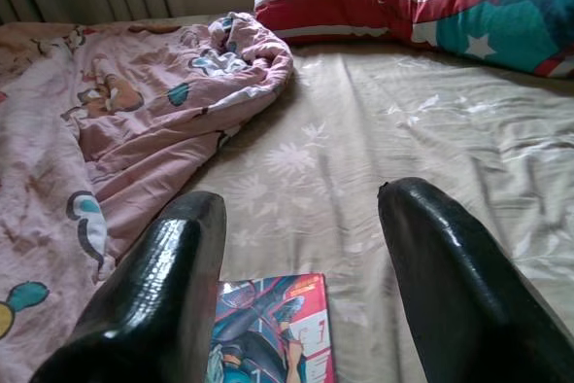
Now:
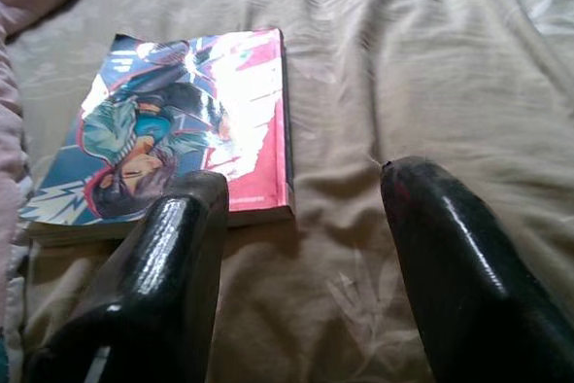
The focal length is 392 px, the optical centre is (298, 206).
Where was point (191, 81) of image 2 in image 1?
[260, 329]
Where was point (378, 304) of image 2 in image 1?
out of view
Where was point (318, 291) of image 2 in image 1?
out of view
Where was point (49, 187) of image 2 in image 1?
out of view
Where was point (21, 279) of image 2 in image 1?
out of view
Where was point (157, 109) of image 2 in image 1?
[238, 361]
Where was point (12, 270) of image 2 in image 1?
out of view
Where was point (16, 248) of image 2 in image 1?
out of view
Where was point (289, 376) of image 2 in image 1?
out of view
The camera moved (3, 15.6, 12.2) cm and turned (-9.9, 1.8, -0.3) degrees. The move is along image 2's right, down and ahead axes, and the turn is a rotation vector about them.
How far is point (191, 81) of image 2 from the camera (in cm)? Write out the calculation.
Match in image 1: (260, 329)
Lens distortion: small
With the camera's turn undone = (260, 329) rotated by (9.9, -1.8, 0.3) degrees = (249, 258)
Disparity in y = 258 - 81 = 177 px
Pixels from centre = 258 - 206 = 52 px
Depth = (focal length * move down - pixels from centre * move ahead) / disparity = (392 * 15.6 - 52 * 12.2) / 177 = (6115.2 - 634.4) / 177 = 5480.8 / 177 = 31.0 cm
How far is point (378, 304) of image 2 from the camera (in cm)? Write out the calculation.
Match in image 1: out of view, so can't triangulate
Estimated depth ≈ 19.8 cm
